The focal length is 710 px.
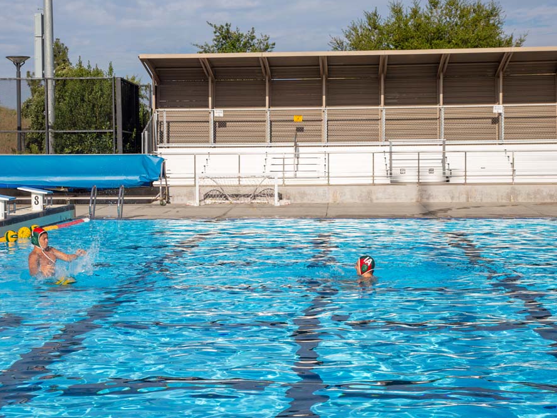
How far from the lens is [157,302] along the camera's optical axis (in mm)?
9135

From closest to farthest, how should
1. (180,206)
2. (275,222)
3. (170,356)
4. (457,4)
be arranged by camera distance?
(170,356) → (275,222) → (180,206) → (457,4)

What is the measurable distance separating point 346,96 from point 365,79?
1.09 m

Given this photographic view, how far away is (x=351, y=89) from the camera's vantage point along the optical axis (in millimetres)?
30788

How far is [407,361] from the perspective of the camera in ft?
21.2

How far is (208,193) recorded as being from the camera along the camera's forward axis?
2448 centimetres

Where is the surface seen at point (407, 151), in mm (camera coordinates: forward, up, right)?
(27085, 2180, 4864)

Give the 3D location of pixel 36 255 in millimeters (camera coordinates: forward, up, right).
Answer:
(10849, -720, -3757)

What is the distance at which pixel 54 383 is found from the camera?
227 inches

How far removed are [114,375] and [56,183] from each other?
17615 millimetres

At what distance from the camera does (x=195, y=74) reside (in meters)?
30.3

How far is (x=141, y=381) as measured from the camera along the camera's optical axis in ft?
19.3

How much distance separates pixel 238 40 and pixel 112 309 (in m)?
45.7

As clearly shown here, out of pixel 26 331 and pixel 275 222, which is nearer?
pixel 26 331

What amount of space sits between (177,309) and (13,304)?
2.19 meters

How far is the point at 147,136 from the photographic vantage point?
1032 inches

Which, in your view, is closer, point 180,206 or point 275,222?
point 275,222

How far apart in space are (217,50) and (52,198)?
100 feet

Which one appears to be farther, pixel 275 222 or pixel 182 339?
pixel 275 222

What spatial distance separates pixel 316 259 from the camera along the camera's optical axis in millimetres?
12571

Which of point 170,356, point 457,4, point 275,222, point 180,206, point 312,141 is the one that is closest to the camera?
point 170,356

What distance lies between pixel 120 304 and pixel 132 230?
8.20 meters

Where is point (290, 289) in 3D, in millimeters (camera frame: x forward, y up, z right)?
(10022, -1134, 165)
